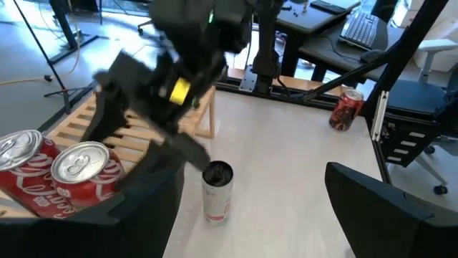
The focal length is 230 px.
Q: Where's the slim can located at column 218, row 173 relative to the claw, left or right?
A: left
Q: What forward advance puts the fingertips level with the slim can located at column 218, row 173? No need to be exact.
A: 26 cm
